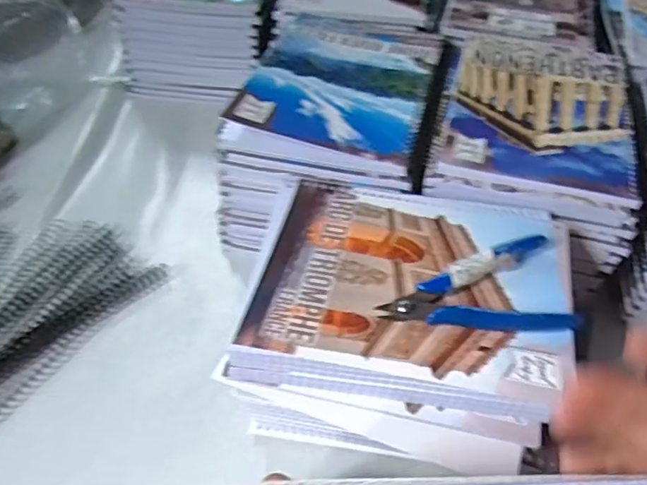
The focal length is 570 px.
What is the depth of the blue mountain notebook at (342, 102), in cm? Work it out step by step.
Endpoints: (249, 76), (444, 120)
True span: about 17.4 cm
Span in pixels = sqrt((444 - 249)^2 + (120 - 76)^2) = 200 px
Depth = focal length * true span / span in pixels = 570 * 17.4 / 200 = 49.6 cm
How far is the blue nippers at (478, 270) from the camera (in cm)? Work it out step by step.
Endpoints: (376, 316), (580, 316)
True span: about 12.6 cm
Span in pixels = 580 - 376 = 204 px
Depth = focal length * true span / span in pixels = 570 * 12.6 / 204 = 35.2 cm
